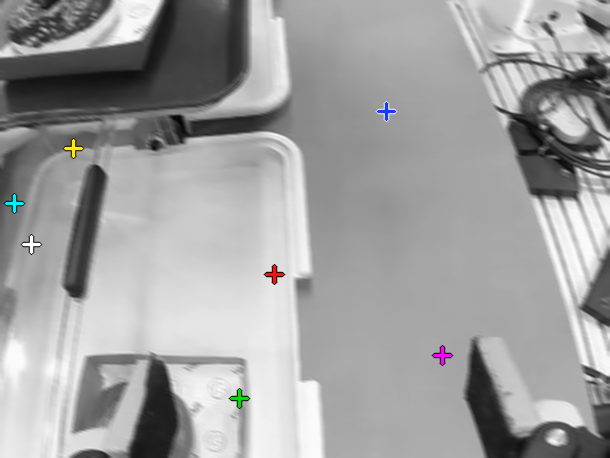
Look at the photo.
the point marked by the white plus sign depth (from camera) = 54 centimetres.
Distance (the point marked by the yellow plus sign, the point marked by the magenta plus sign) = 46 centimetres.
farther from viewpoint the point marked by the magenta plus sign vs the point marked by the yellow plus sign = The point marked by the yellow plus sign.
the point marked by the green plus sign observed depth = 45 centimetres.
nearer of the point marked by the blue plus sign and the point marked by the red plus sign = The point marked by the red plus sign.
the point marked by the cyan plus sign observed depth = 56 centimetres.
